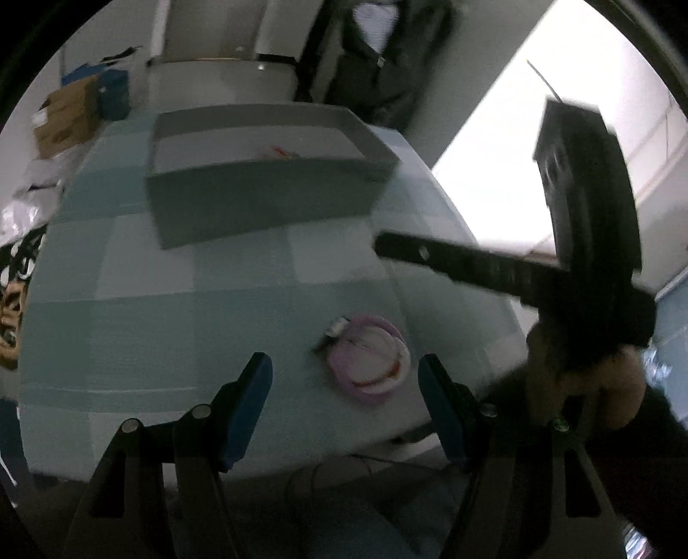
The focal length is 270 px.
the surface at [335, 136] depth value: 0.242 meters
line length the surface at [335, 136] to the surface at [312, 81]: 1.274 meters
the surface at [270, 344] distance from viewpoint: 0.151 meters
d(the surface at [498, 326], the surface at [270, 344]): 0.208 meters
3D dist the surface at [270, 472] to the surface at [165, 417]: 0.064 meters
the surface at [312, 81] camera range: 1.065 meters
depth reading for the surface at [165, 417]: 0.107 meters
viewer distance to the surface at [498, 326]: 0.226 meters
